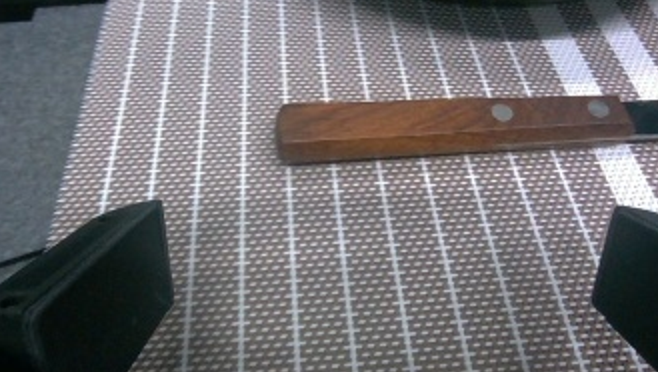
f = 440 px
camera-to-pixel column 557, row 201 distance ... 11.7 centimetres
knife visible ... yes
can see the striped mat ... yes
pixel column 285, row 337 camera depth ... 10.0 centimetres
